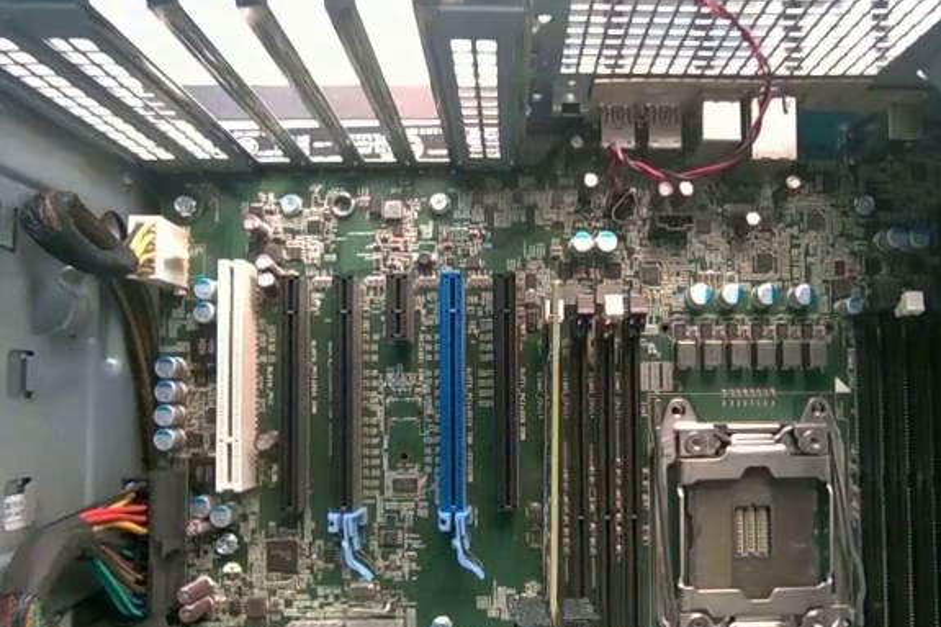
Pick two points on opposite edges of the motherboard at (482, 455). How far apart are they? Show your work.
True size ≈ 29.3 cm
Endpoints: (169, 461), (917, 449)
Apparent size = √((917 − 169)² + (461 − 449)²) = 748 px
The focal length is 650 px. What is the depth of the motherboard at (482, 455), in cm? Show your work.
Depth = focal length × true size / apparent size = 650 × 29.3 / 748 = 25.5 cm
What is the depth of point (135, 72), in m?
0.18
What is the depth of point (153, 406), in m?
0.25
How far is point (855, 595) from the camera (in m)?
0.25
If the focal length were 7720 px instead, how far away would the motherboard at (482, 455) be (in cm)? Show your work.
Depth = focal length × true size / apparent size = 7720 × 29.3 / 748 = 302.4 cm
